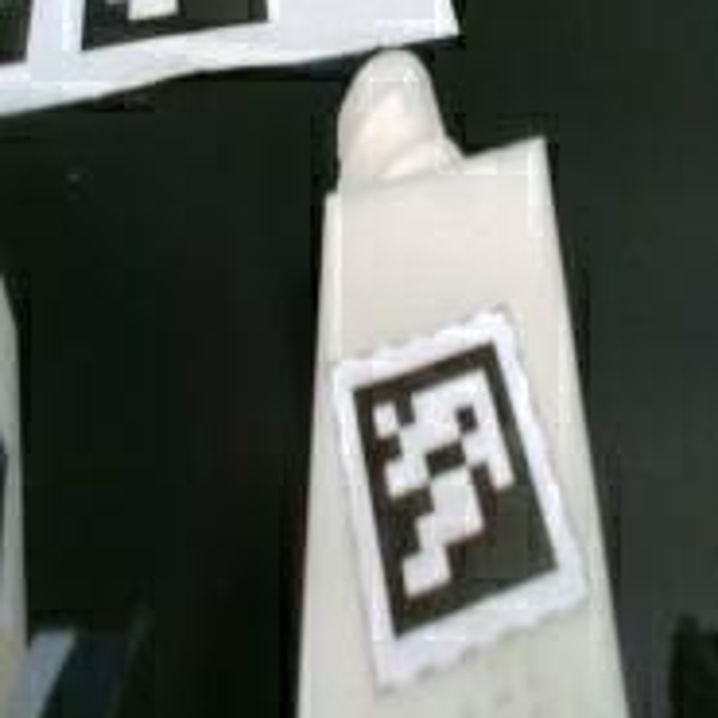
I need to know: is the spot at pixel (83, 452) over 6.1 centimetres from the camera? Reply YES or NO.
YES

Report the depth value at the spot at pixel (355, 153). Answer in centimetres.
~11.1 centimetres

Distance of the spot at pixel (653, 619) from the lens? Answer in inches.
~4.1 inches

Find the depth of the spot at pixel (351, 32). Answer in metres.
~0.163 metres

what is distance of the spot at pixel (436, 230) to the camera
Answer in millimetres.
~89 millimetres

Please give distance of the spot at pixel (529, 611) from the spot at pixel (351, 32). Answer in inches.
~4.6 inches

